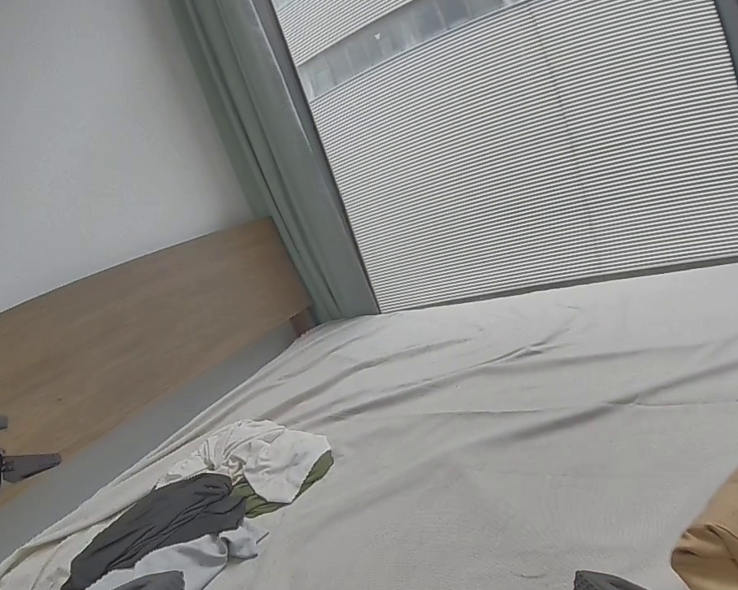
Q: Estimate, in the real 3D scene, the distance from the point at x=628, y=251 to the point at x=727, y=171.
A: 15.1 inches
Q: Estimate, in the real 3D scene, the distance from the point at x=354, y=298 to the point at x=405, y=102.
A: 28.3 inches
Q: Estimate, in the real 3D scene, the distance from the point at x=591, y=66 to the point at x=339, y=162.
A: 36.2 inches
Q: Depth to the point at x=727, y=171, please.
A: 38.3 inches
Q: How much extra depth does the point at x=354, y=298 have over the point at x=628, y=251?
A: 16.7 inches
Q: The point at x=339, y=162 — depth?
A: 62.6 inches
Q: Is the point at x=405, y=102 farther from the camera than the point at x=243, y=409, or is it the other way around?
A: the point at x=405, y=102
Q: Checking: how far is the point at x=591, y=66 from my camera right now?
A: 42.5 inches
